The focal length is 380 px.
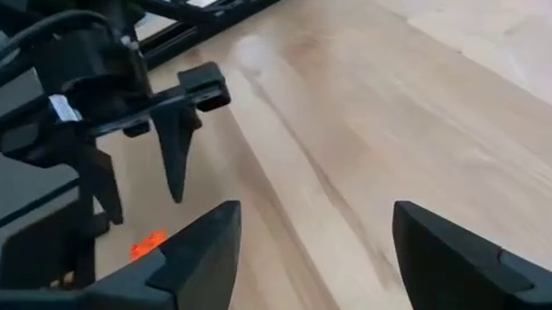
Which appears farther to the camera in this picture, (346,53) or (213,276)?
(346,53)

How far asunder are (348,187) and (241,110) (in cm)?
17.7

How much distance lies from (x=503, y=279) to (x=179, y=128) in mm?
276

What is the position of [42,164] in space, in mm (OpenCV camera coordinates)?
(-186, 7, 301)

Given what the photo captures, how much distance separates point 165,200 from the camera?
38.7 centimetres

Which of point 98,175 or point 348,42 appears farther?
point 348,42

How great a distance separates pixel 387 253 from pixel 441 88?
177 millimetres

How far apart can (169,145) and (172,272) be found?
0.248 m

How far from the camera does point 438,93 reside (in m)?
0.353

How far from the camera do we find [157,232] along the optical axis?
34.4 cm

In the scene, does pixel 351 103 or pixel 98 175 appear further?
pixel 351 103

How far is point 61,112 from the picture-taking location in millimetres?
295

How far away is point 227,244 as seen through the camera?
0.290 feet

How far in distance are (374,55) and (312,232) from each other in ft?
0.749

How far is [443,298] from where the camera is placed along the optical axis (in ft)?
0.256

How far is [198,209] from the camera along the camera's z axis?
14.28 inches

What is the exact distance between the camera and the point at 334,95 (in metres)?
0.401

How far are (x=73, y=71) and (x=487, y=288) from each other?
26.8cm

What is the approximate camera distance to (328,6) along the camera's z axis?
1.736ft

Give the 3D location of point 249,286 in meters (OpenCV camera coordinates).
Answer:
(-0.020, 0.101, 0.292)

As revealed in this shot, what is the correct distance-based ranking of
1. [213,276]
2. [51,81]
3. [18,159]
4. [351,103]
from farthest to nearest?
[351,103] > [18,159] > [51,81] > [213,276]

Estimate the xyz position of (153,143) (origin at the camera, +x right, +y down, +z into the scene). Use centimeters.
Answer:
(-14.8, -1.4, 46.0)

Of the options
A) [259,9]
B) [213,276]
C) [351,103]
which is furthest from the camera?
[259,9]
